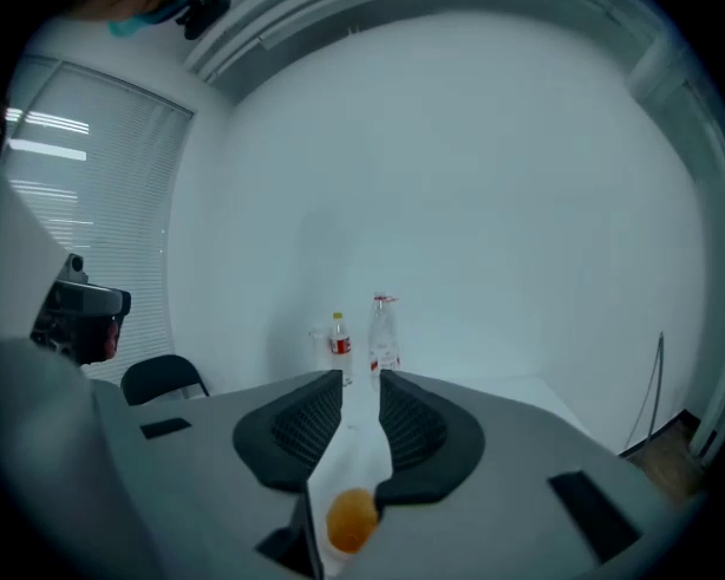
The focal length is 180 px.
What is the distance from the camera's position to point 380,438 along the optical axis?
0.334m

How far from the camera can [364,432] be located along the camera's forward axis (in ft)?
1.168

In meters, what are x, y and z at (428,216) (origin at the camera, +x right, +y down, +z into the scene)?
(0.209, -0.232, 0.521)

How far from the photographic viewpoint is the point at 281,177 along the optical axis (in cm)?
69.3

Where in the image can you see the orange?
(351,516)

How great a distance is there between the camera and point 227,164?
0.855m

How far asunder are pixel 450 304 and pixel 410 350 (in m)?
0.200

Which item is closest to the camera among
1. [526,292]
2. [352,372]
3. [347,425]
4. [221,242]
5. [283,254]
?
[347,425]

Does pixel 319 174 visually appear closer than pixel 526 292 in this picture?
No

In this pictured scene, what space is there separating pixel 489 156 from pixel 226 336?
55.80 inches

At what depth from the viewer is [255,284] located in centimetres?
74.8

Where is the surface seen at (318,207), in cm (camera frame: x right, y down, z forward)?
(-17.3, -32.0, 64.1)

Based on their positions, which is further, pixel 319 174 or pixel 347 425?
pixel 319 174

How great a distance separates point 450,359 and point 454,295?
0.212m

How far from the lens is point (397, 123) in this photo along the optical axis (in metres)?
0.512

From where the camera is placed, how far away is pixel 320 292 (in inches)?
25.89

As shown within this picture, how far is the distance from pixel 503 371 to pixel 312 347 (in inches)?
27.21

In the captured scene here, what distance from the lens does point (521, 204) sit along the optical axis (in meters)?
0.414
